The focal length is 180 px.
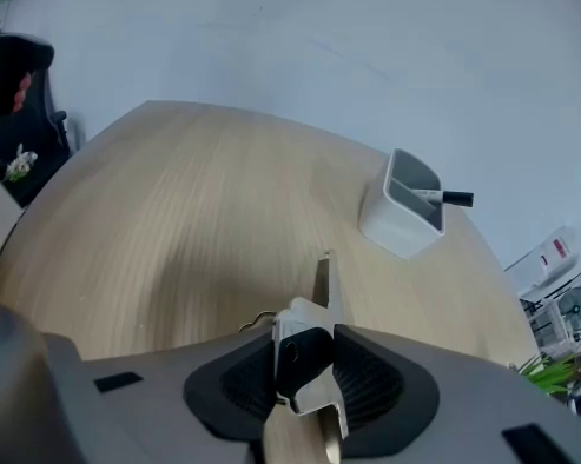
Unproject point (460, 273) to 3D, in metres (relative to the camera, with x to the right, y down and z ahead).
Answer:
(0.301, 0.074, 0.230)

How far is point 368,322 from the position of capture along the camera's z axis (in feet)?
0.467

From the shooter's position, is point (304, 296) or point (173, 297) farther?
point (304, 296)

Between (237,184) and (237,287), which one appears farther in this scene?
(237,184)

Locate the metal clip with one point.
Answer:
(303, 350)

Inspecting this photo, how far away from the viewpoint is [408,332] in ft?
0.468

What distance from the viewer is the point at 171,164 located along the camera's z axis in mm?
203

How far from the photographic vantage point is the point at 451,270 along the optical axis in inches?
9.01

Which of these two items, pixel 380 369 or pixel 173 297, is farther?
pixel 173 297

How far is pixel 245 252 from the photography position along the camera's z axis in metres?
0.157

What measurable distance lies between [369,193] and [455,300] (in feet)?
0.697

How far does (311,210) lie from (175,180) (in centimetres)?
16.6

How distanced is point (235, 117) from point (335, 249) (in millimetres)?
360

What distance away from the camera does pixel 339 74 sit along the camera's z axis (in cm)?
44.4

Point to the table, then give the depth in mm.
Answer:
[149,232], 141 mm

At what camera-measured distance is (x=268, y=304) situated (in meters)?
0.133

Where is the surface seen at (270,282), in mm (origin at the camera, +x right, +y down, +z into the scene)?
(-17, 42, 145)

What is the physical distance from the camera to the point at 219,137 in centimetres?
27.6

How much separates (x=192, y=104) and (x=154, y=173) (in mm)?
298
